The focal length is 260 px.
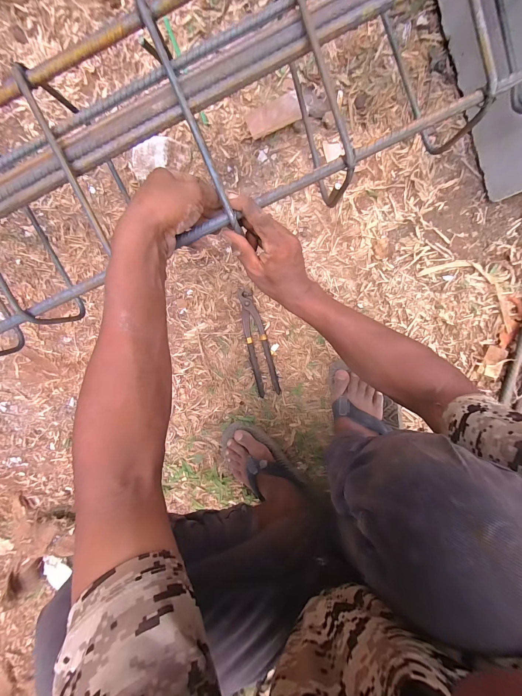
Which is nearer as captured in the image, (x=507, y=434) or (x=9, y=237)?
(x=507, y=434)

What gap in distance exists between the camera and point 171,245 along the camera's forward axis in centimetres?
26.7

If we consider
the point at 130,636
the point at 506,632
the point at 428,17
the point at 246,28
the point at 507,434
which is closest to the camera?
the point at 506,632

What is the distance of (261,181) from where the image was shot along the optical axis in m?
0.509

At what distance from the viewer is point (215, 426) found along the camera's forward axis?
1.897 ft

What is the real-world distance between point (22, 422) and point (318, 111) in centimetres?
87.9

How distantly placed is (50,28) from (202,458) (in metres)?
0.877

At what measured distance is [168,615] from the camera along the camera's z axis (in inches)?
6.55

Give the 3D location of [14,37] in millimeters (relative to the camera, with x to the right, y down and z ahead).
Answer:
(-455, -574, 489)

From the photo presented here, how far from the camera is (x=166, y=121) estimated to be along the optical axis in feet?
0.957

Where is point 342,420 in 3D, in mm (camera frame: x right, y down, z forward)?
(156, 139, 508)

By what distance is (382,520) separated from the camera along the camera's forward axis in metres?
0.188

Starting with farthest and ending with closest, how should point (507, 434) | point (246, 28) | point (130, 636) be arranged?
1. point (246, 28)
2. point (507, 434)
3. point (130, 636)

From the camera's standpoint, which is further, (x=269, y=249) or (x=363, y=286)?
(x=363, y=286)

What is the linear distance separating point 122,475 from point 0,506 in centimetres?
68.4

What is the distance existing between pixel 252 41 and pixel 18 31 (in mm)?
552

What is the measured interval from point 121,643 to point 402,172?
2.273ft

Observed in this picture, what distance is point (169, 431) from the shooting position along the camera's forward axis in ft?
1.898

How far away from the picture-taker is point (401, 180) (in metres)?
0.494

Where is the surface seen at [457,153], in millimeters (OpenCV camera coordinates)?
(360, -356, 484)

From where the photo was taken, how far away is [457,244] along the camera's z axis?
1.662 feet

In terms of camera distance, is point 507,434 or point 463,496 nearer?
point 463,496

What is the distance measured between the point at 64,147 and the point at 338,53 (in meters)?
0.501
